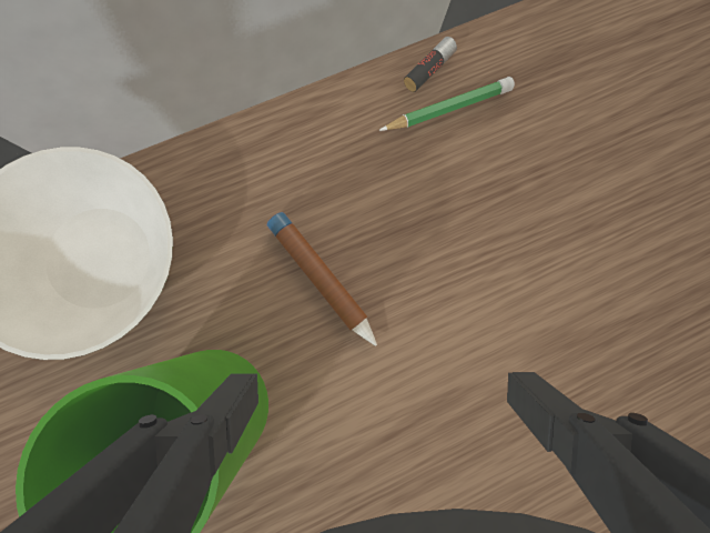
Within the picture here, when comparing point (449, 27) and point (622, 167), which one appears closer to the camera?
point (622, 167)

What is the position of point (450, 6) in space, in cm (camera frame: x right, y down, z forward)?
(35.0, -94.8, 133.4)

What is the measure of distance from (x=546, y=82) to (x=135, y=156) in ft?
1.121

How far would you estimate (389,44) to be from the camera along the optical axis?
0.889 m

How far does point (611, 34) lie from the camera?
1.047 ft

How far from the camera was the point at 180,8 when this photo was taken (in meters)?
0.575

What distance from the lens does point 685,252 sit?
29.7cm

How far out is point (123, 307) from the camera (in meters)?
0.263

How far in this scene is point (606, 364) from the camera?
28.3 centimetres

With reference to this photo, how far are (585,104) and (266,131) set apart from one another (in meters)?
0.268

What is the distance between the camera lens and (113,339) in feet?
0.755

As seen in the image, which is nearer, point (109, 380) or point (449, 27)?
point (109, 380)

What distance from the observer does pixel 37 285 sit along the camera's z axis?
0.262 metres

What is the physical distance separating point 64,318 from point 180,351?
0.081 m

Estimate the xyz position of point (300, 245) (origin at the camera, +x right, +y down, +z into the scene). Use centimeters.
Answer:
(-4.0, -1.5, 26.7)

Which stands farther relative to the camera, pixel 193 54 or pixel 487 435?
pixel 193 54

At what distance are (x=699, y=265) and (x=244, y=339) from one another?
14.41 inches
